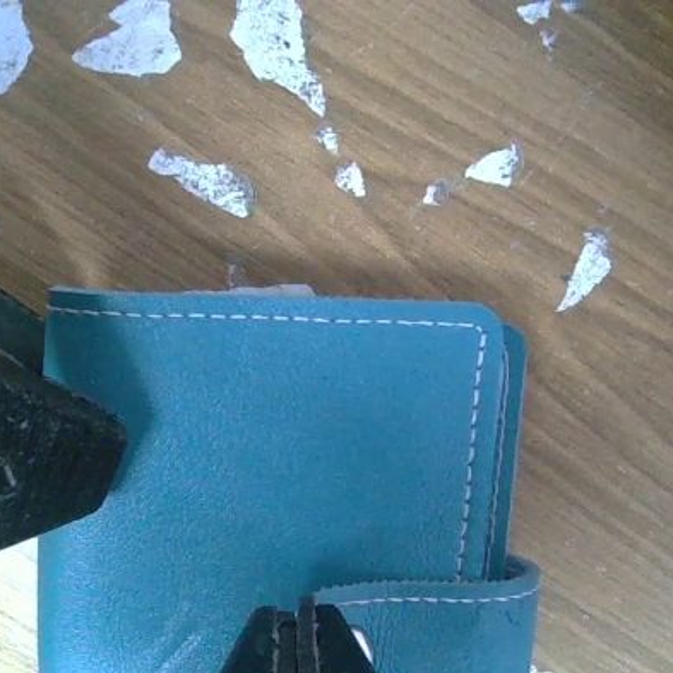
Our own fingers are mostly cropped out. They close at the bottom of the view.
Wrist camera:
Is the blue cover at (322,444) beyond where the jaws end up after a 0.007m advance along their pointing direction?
Yep
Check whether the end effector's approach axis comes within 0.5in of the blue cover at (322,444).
Nope
